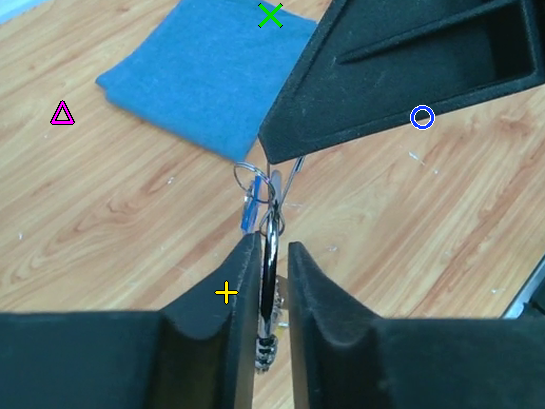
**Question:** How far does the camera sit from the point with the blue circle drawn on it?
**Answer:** Looks like 0.124 m.

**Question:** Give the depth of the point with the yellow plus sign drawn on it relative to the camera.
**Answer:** That's 0.092 m.

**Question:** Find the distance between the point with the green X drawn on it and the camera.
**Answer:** Its depth is about 0.552 m.

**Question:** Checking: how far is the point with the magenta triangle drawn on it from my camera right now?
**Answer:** Close to 0.498 m.

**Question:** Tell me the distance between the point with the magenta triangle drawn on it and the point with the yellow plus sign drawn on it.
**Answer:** That's roughly 0.494 m.

